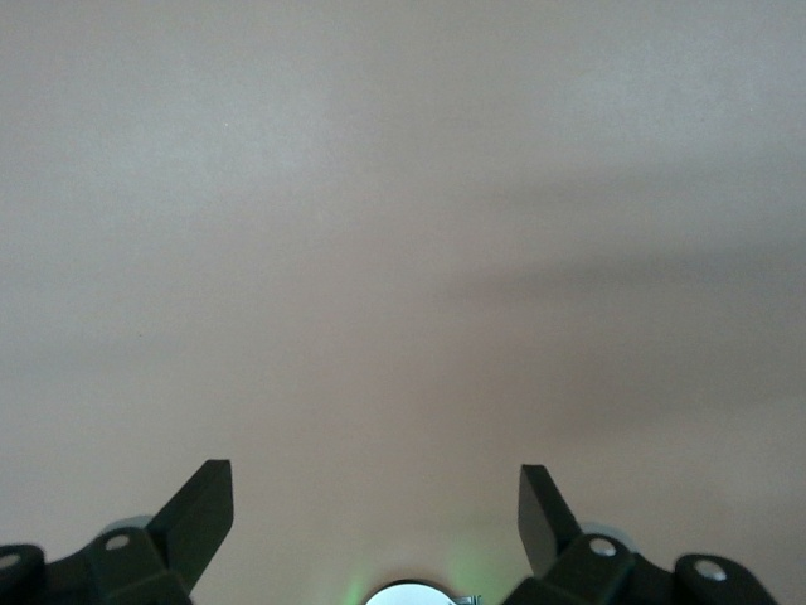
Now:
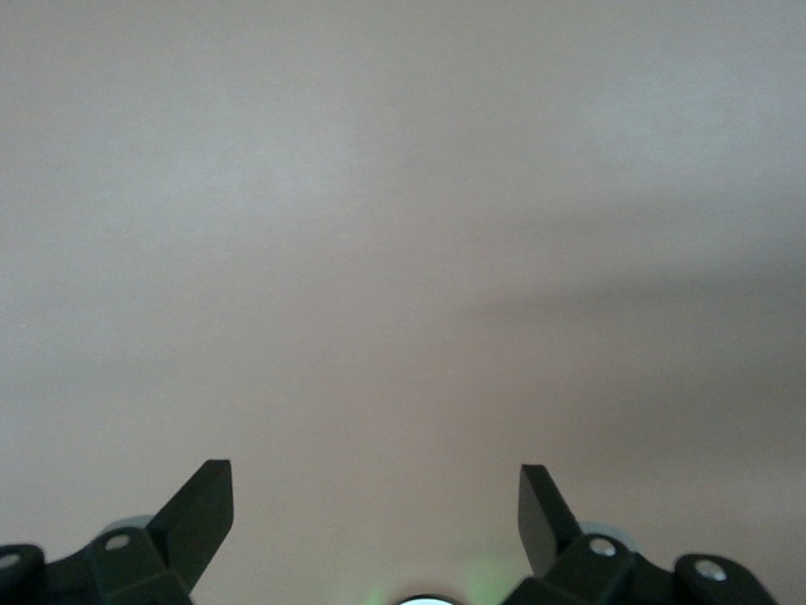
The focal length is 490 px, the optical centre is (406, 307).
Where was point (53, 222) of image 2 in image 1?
out of view
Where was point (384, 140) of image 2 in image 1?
[362, 111]
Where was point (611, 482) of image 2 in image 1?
[596, 465]
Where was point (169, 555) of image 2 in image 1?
on the gripper
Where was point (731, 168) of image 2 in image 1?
[726, 144]
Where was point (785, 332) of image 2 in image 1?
[773, 313]
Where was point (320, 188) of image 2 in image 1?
[294, 163]
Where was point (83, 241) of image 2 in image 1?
[35, 219]
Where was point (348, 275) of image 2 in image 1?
[325, 256]
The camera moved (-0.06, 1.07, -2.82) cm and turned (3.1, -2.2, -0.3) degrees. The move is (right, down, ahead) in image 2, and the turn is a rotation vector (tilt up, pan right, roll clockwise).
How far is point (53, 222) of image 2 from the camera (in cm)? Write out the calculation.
Match in image 1: out of view, so can't triangulate
Estimated depth ≈ 58.5 cm
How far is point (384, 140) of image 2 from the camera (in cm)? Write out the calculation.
Match in image 1: (362, 111)
Lens distortion: small
Corrected for the turn = (362, 111) rotated by (-3.1, 2.2, 0.3) degrees = (383, 141)
Shift in x = 383 − 384 = -1 px, too small to triangulate
Estimated depth ≈ 55.3 cm
